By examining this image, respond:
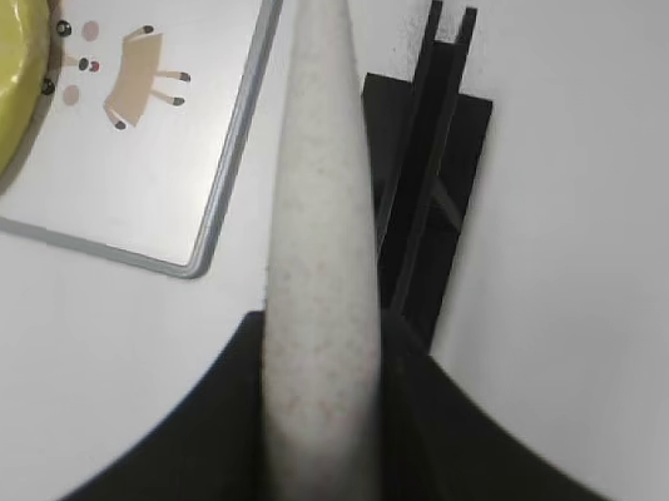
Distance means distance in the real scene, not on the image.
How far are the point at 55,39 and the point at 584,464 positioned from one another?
1.319 ft

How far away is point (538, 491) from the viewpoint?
0.065 meters

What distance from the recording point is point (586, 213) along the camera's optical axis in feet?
1.175

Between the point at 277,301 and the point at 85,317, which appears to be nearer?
the point at 277,301

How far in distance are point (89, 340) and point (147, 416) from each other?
0.058 meters

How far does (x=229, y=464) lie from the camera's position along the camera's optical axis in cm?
7.1

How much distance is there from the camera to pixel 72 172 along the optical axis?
0.373 metres

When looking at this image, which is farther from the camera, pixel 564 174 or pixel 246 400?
pixel 564 174

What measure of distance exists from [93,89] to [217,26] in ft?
0.278

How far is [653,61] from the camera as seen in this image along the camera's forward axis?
356 mm

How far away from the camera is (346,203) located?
4.18 inches

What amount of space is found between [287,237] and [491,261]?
0.278 m

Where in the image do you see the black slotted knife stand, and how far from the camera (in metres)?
(429,193), 0.242 metres

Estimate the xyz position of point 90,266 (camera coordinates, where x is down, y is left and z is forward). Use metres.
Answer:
(0.009, 0.149, 0.376)

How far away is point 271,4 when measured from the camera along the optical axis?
369mm

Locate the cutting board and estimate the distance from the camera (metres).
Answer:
(228, 179), 0.371 metres

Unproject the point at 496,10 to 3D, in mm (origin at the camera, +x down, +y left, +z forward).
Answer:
(-142, -96, 362)

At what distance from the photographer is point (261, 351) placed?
0.099 metres

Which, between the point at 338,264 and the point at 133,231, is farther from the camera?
the point at 133,231
